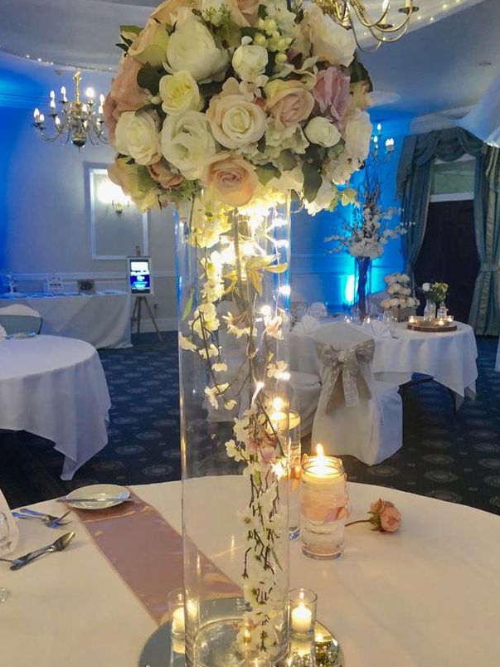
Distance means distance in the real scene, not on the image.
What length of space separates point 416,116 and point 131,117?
10.6m

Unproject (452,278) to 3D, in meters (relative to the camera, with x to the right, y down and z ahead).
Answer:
(3.21, -0.87, 10.55)

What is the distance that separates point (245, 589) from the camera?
3.01ft

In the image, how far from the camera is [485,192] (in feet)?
31.8

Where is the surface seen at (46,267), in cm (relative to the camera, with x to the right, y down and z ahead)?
(-290, -94, 948)

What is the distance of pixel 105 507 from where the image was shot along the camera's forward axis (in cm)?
158

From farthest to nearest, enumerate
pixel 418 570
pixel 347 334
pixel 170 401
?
pixel 170 401 → pixel 347 334 → pixel 418 570

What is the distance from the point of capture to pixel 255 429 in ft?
3.05

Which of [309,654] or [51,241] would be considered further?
[51,241]

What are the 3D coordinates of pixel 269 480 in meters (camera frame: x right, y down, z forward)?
(0.03, 0.21, 0.93)

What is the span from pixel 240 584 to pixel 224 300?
1.33 ft

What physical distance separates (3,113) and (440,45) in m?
5.63

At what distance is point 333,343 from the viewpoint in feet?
13.5

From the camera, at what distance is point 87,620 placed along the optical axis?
1123 millimetres

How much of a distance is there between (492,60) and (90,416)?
5.99 m

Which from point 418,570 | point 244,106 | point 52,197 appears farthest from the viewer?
point 52,197

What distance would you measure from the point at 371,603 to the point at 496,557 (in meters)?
0.33

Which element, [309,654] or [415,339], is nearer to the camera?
[309,654]

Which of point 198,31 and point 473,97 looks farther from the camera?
point 473,97

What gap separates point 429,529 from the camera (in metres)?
1.46

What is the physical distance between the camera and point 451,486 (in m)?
3.98

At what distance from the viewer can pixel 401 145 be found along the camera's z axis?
436 inches

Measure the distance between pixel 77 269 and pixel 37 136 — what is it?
189cm
